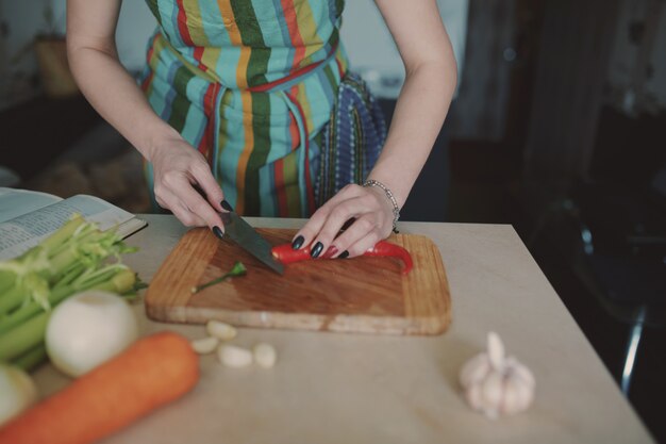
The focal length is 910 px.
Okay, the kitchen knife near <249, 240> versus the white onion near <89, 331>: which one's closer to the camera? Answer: the white onion
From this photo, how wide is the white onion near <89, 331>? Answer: 8.4 centimeters
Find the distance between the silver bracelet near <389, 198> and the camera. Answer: 107.1 centimeters
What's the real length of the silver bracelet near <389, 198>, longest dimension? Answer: 6.7 centimeters
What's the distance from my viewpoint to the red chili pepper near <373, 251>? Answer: 103.4 centimeters
